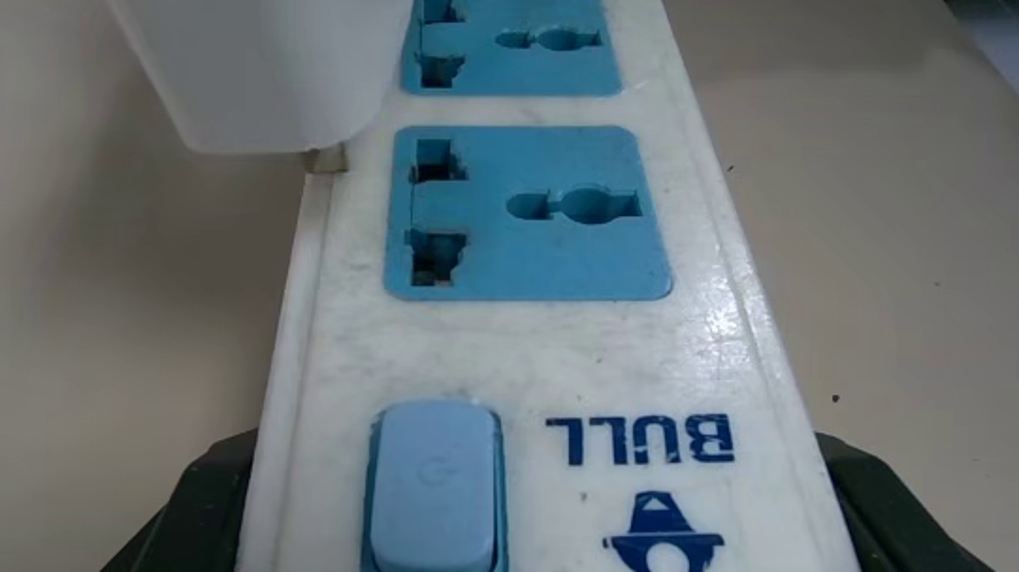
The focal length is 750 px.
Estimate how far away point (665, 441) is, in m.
0.070
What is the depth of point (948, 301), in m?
0.124
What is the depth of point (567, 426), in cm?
7.1
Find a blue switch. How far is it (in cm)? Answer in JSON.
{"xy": [436, 499], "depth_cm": 6.4}
